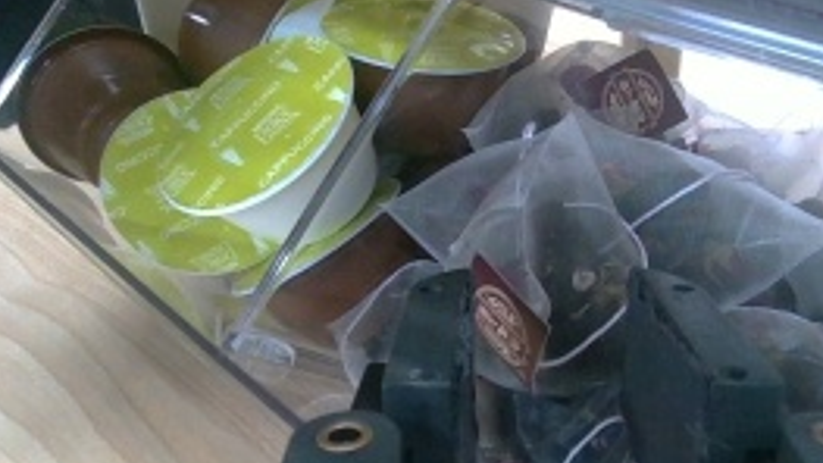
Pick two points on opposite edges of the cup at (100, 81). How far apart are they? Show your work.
Real span ≈ 4.8 cm
Edge pixels: (34, 153), (145, 34)
Apparent span = √((145 - 34)² + (153 - 34)²) = 163 px
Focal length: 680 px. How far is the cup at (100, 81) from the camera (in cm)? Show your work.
Depth = focal length · real span / apparent span = 680 · 4.8 / 163 = 20.0 cm
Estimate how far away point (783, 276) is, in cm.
12.9
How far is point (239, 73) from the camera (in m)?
0.168
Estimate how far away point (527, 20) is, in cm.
17.2
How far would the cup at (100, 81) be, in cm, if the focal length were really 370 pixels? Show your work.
Depth = focal length · real span / apparent span = 370 · 4.8 / 163 = 10.9 cm
